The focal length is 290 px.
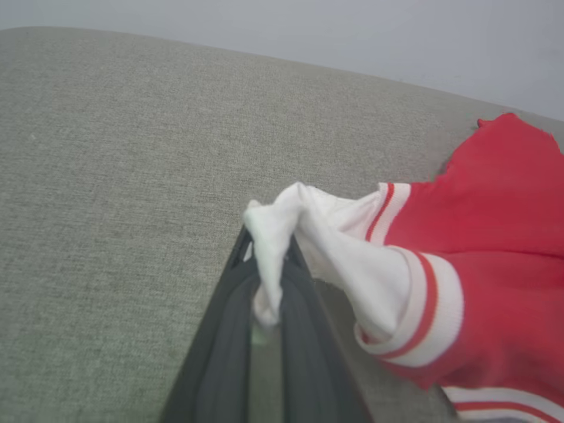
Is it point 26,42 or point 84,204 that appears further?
point 26,42

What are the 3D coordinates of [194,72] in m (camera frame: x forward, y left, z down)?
(0.292, 0.092, -0.146)

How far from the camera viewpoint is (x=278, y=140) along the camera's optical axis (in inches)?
9.16

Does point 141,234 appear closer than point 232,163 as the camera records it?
Yes

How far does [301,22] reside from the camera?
0.494 m

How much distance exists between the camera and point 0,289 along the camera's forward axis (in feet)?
0.421

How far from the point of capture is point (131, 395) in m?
0.118

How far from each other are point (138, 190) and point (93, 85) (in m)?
0.143

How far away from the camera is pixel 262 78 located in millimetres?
313

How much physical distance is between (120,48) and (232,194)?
26.5cm

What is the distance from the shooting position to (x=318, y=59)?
53.9cm

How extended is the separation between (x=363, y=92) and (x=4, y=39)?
41.5cm

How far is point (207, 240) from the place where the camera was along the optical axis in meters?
0.163

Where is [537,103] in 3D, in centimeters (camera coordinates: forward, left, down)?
(61.8, -56.7, -24.1)

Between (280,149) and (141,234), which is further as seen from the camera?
(280,149)

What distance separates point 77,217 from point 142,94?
13.7 centimetres

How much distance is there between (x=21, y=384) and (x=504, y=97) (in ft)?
2.729

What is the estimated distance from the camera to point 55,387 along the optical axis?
11.3 centimetres

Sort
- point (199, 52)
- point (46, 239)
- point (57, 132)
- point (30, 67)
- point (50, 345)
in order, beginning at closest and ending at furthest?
point (50, 345) → point (46, 239) → point (57, 132) → point (30, 67) → point (199, 52)

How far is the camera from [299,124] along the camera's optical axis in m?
0.254

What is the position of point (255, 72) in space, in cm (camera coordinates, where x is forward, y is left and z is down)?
(32.2, 3.1, -15.9)

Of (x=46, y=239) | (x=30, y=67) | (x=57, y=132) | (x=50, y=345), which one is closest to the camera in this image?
(x=50, y=345)

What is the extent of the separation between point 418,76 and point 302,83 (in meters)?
0.376
